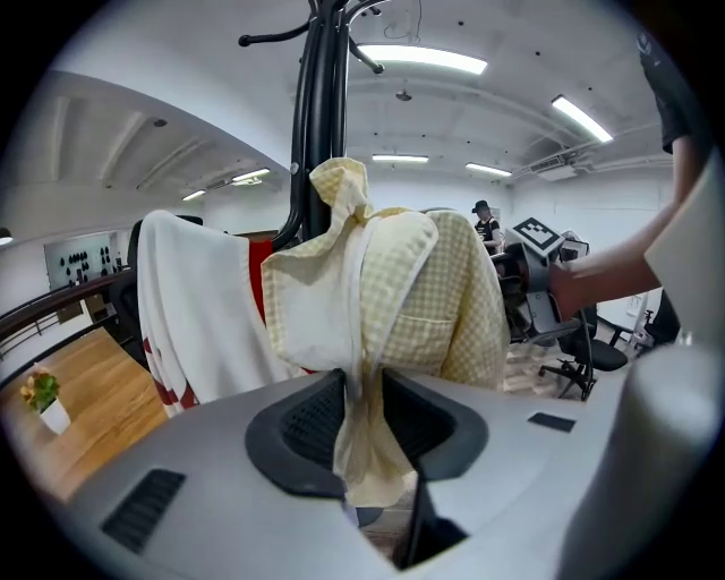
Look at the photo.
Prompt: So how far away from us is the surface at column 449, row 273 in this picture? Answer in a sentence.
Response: Relative to the camera, the surface at column 449, row 273 sits at a depth of 0.4 feet.

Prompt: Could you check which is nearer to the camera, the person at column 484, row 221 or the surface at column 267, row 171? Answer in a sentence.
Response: The person at column 484, row 221 and the surface at column 267, row 171 differ in depth, and the closer of them is the person at column 484, row 221.

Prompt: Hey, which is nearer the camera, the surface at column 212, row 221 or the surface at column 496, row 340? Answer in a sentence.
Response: The nearer to the camera, of the surface at column 212, row 221 and the surface at column 496, row 340, is the surface at column 496, row 340.

